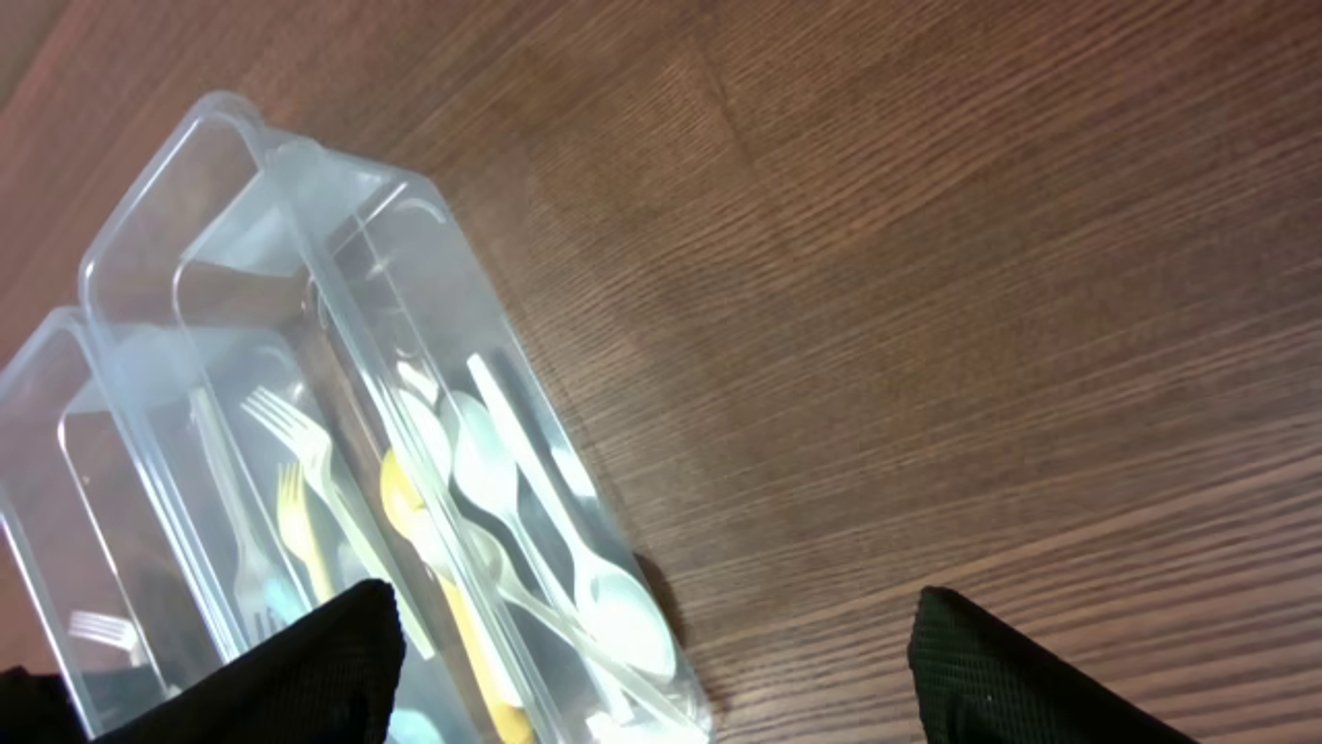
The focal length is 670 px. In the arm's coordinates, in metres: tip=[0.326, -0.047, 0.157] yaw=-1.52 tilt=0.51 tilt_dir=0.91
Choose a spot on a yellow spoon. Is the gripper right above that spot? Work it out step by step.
Yellow spoon: pixel (405, 509)
Going straight down, the gripper lands at: (834, 419)
Gap right in the image ≈ -0.206 m
Gap up in the image ≈ -0.061 m
Image right, in the arm's axes = (cos(yaw), sin(yaw)) = (cos(-1.52), sin(-1.52)) = (0.051, -0.999)
Image up, in the arm's axes = (-sin(yaw), cos(yaw)) = (0.999, 0.051)
Move = gap right × image right + gap up × image up = -0.206 × (0.051, -0.999) + (-0.061) × (0.999, 0.051) = (-0.071, 0.203) m
Goal = tip + move = (0.326, -0.047) + (-0.071, 0.203) = (0.255, 0.156) m
Length of the move = √((-0.071)² + 0.203²) = 0.215 m
Lined up (within 0.02 m)? 0.215 ≥ 0.02, so no
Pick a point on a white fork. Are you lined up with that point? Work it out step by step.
White fork: pixel (286, 422)
Going straight down, the gripper lands at: (834, 419)
Gap right in the image ≈ -0.299 m
Gap up in the image ≈ -0.025 m
Image right, in the arm's axes = (cos(yaw), sin(yaw)) = (cos(-1.52), sin(-1.52)) = (0.051, -0.999)
Image up, in the arm's axes = (-sin(yaw), cos(yaw)) = (0.999, 0.051)
Move = gap right × image right + gap up × image up = -0.299 × (0.051, -0.999) + (-0.025) × (0.999, 0.051) = (-0.040, 0.297) m
Goal = tip + move = (0.326, -0.047) + (-0.040, 0.297) = (0.286, 0.250) m
Length of the move = √((-0.040)² + 0.297²) = 0.300 m
Lined up (within 0.02 m)? 0.300 ≥ 0.02, so no
